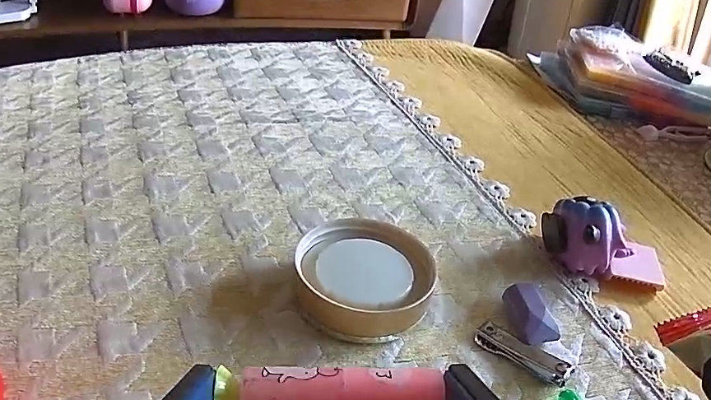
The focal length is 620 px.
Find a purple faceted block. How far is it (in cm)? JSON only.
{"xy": [531, 313], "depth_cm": 31.8}
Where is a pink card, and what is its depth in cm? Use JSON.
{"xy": [642, 269], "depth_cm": 36.6}
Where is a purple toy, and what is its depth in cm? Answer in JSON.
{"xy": [584, 234], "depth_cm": 34.0}
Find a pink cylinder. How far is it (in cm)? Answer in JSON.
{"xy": [341, 397], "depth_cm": 13.9}
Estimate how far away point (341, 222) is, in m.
0.35
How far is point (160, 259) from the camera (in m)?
0.34
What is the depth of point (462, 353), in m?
0.31
